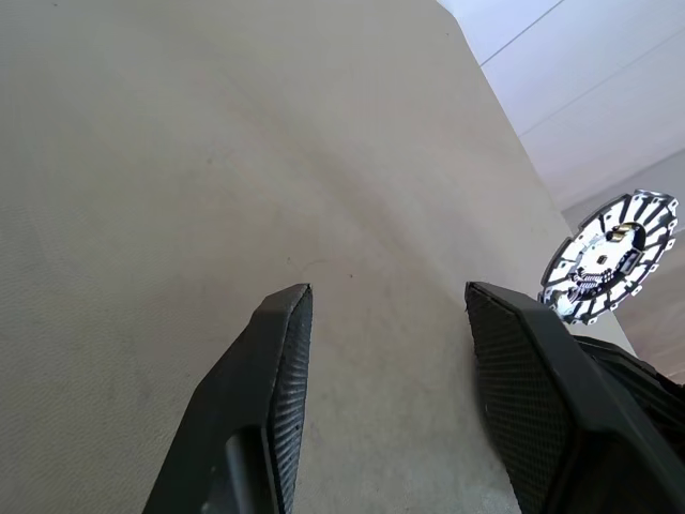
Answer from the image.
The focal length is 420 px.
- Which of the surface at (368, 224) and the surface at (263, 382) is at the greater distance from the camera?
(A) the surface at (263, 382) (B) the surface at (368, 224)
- B
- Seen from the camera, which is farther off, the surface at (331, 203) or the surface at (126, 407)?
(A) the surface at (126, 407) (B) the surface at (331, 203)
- B
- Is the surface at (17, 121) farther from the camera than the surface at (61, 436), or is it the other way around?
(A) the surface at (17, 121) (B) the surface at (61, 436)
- A
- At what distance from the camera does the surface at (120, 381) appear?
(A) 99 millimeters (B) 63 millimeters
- A
